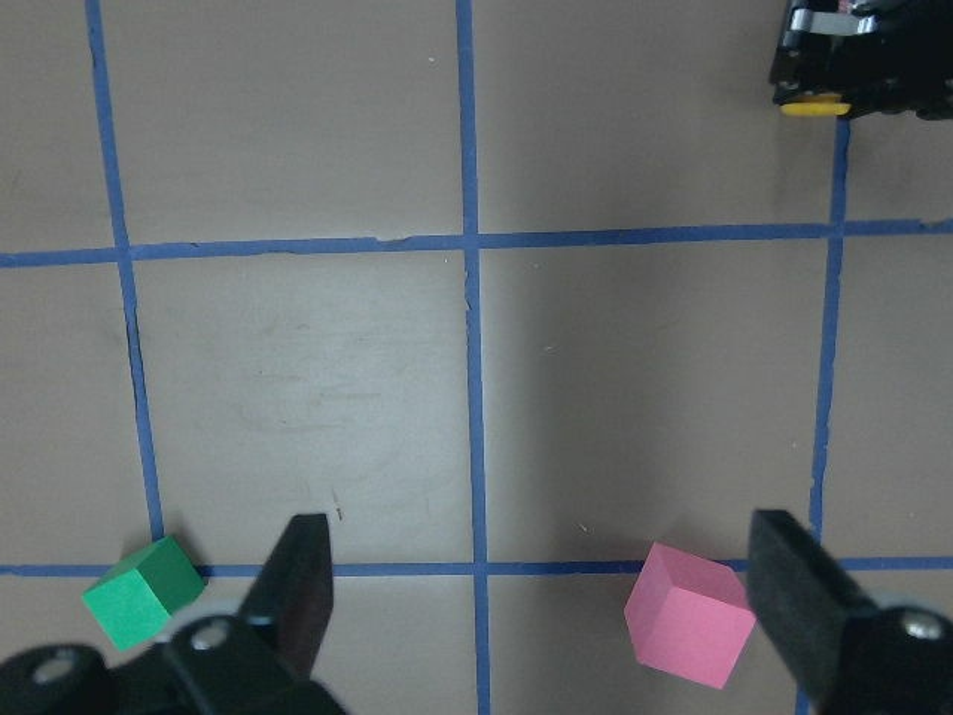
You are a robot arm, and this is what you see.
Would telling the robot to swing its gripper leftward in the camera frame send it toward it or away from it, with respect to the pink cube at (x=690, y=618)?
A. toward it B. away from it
B
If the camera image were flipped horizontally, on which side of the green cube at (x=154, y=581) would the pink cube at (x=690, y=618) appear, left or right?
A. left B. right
A
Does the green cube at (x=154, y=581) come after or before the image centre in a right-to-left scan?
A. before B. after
B
